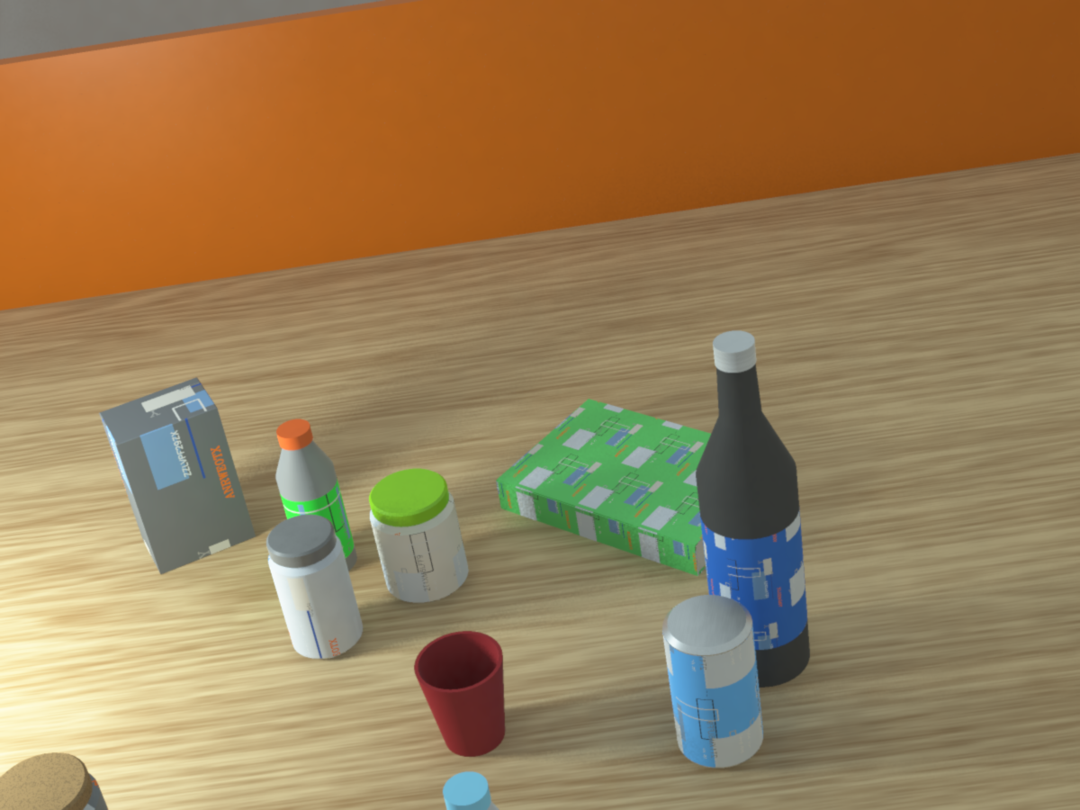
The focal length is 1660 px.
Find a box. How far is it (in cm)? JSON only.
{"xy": [178, 474], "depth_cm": 152.4}
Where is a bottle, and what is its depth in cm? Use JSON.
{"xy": [311, 482], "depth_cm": 146.4}
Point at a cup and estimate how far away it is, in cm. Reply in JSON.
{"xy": [469, 707], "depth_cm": 126.6}
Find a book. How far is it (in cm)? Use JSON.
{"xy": [616, 483], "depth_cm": 152.3}
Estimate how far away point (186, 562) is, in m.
1.57
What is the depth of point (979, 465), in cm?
152.3
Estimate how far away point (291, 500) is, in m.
1.48
